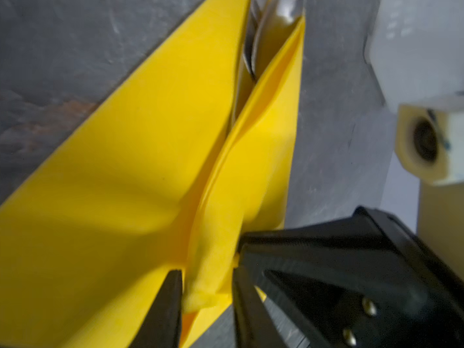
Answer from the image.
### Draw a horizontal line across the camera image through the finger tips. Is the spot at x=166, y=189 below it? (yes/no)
No.

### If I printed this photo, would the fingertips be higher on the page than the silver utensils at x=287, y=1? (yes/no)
No.

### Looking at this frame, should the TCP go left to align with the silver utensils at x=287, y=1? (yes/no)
No.

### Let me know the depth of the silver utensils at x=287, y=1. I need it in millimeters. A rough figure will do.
107 mm.

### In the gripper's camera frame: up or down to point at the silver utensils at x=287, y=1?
Up.

